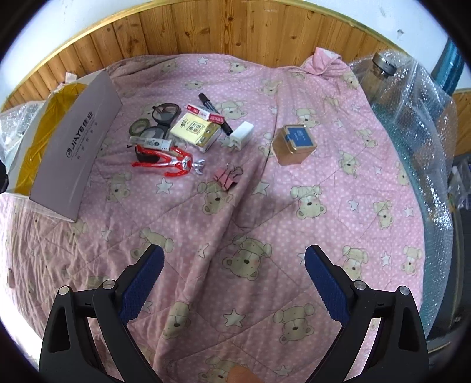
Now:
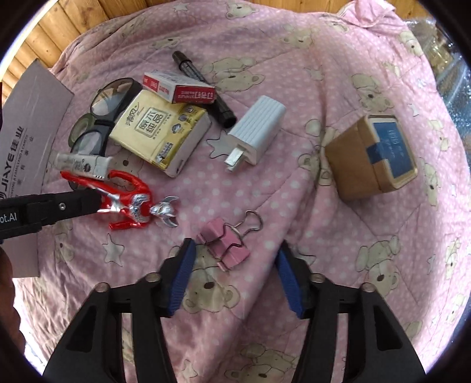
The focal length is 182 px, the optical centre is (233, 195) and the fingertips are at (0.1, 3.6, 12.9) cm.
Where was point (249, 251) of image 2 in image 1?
[237, 182]
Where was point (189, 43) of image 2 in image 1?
[207, 88]
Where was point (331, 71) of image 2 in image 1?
[281, 108]
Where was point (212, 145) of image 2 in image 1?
[221, 142]
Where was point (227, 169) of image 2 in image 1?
[227, 151]
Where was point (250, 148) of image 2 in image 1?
[238, 142]
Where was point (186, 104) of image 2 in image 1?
[212, 122]
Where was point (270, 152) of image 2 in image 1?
[247, 145]
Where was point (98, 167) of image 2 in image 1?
[164, 144]
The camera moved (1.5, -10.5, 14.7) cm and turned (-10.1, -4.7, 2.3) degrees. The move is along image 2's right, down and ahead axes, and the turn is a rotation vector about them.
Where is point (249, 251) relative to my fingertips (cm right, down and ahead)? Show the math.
In image 1: (237, 182)
Lens distortion: small
Without the rotation = (237, 182) rotated by (10.1, 4.7, -2.3) degrees = (251, 148)
Parallax in y = 148 − 251 = -103 px
Pixels from centre = 148 − 195 = -47 px
Depth = (focal length × move down − pixels from centre × move ahead) ÷ parallax = (182 × (-10.5) − (-47) × 14.7) ÷ (-103) = (-1911 − (-690.9)) ÷ (-103) = -1220.1 ÷ (-103) = 11.8 cm
Right of the camera ≈ 1.1 cm
Down from the camera ≈ 3.8 cm
From the fingertips = (right, down, depth) − fingertips = (1.1, 3.8, 11.8) − (0.1, 3.6, 12.9) = (1.0, 0.2, -1.1) cm
Between the fingers? yes
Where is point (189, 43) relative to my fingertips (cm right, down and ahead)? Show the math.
In image 1: (207, 88)
Lens distortion: too large to triangulate
Depth by eye ≈ 16.4 cm
Right of the camera ≈ -5.6 cm
Down from the camera ≈ -19.2 cm
From the fingertips = (right, down, depth) − fingertips = (-5.6, -19.2, 16.4) − (0.1, 3.6, 12.9) = (-5.7, -22.8, 3.5) cm
Between the fingers? no
